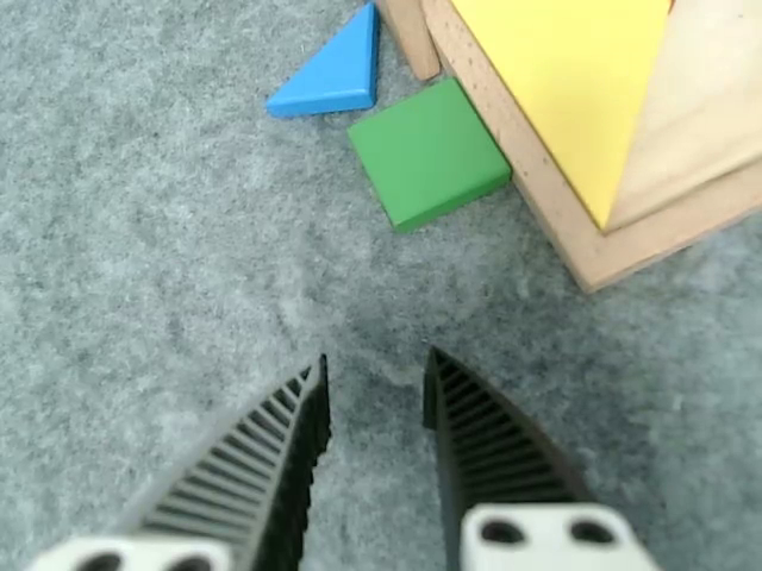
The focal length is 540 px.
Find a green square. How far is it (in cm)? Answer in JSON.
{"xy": [431, 152], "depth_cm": 14.9}
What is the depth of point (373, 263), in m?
0.153
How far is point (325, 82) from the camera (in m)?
0.163
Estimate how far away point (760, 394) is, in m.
0.126
